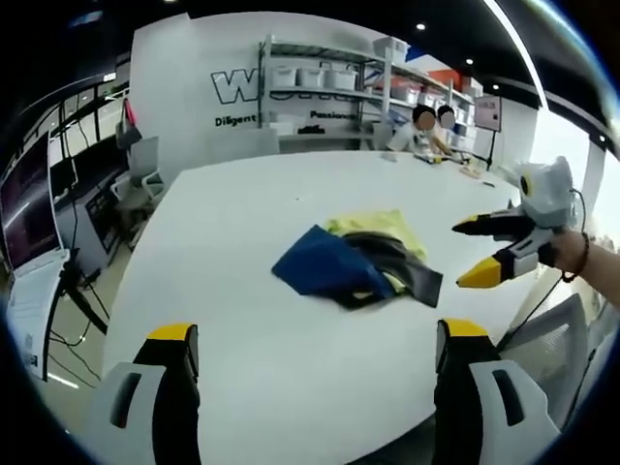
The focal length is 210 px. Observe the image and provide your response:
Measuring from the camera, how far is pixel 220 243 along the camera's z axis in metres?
0.416

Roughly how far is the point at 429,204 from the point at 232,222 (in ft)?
2.011

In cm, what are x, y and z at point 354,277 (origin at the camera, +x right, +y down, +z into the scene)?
(5.7, 6.5, 29.1)

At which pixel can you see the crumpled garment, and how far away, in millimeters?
[354, 263], 300 millimeters

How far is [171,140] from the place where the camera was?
6.243 ft

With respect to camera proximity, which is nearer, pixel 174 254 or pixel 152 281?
pixel 152 281

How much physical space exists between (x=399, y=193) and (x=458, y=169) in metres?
0.974

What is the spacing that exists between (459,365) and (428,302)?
0.282m

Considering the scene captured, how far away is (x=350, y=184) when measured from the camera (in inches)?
28.21

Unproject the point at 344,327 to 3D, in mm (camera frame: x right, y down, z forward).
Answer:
(42, 135, 268)

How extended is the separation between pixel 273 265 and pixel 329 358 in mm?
197

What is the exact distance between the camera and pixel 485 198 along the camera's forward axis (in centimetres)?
75.1

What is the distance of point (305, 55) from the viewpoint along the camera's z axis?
6.586 feet

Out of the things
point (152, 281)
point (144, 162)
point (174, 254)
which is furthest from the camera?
point (144, 162)

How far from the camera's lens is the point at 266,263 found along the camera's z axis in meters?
0.373

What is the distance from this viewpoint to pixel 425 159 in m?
1.176

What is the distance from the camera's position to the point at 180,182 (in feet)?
2.487

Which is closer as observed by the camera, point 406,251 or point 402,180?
point 406,251
